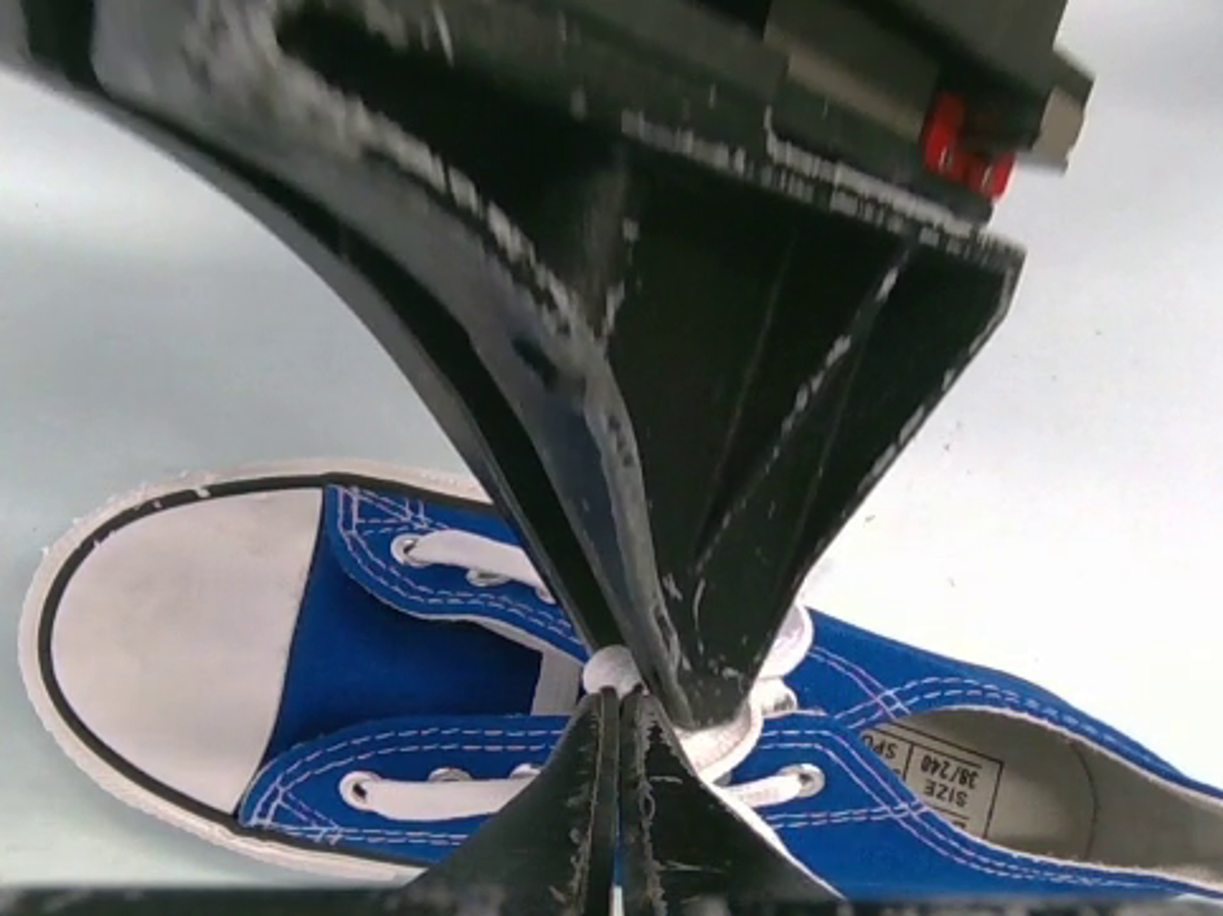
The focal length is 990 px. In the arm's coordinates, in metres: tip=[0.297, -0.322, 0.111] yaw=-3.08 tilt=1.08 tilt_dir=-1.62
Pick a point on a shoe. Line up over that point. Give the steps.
Shoe: at (313, 663)
Going straight down, the gripper lands at: (549, 752)
Gap right in the picture ~ -0.051 m
Gap up in the picture ~ 0.015 m
Picture right, in the arm's axes = (cos(yaw), sin(yaw)) = (cos(-3.08), sin(-3.08)) = (-0.998, -0.062)
Picture up, in the arm's axes = (-sin(yaw), cos(yaw)) = (0.062, -0.998)
Move = gap right * picture right + gap up * picture up = -0.051 * (-0.998, -0.062) + 0.015 * (0.062, -0.998) = (0.052, -0.012) m
Goal = tip + move = (0.297, -0.322) + (0.052, -0.012) = (0.349, -0.334) m
Distance to move = sqrt(0.052**2 + (-0.012)**2) = 0.053 m
Lined up before moving (within 0.02 m)? 0.053 >= 0.02, so no
